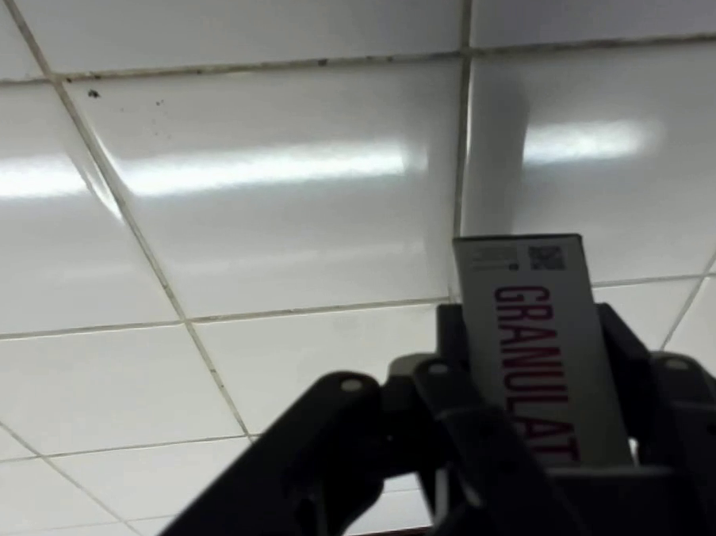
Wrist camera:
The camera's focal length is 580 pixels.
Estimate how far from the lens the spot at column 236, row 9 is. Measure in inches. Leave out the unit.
5.8
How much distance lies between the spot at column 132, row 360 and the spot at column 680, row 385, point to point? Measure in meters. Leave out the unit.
0.225
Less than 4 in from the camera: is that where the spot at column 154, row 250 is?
no
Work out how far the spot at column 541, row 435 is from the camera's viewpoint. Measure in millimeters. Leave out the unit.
129
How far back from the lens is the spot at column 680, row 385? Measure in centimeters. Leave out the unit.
11.1
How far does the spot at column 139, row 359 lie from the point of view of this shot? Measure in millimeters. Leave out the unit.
266
